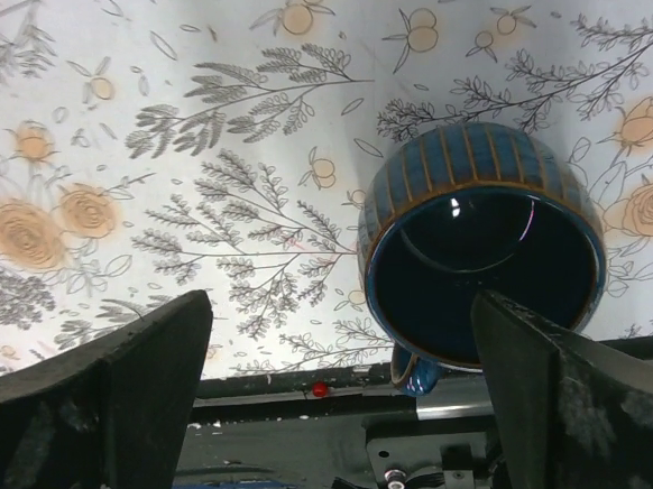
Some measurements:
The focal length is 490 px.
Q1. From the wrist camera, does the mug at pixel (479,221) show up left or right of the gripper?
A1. right

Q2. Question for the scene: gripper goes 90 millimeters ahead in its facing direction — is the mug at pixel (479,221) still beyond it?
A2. Nope

